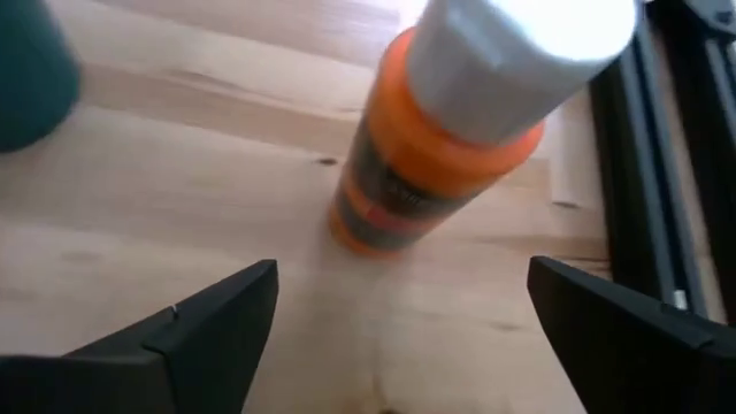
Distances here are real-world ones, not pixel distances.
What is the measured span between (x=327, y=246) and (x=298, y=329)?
30 mm

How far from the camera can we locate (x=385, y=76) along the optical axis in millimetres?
69

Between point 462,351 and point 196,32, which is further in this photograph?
point 196,32

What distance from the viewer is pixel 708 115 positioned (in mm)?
181

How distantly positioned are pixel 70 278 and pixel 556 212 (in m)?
0.180

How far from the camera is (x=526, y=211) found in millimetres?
159

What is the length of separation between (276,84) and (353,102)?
32 mm

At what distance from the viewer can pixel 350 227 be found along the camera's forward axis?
0.119m

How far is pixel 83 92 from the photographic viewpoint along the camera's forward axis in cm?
13.4

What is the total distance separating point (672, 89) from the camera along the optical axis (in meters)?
0.194

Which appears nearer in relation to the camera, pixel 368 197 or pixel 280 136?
pixel 368 197

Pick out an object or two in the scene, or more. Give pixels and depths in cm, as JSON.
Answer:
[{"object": "upright white-capped orange bottle", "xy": [431, 150], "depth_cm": 6.6}]

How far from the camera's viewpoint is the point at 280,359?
0.118 metres

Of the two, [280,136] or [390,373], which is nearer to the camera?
[390,373]

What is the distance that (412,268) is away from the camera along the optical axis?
0.139 meters

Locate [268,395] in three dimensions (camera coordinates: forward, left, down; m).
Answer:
(0.114, 0.033, 0.058)

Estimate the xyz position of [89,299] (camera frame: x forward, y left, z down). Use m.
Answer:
(0.112, 0.088, 0.028)

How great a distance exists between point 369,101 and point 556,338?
0.244 ft
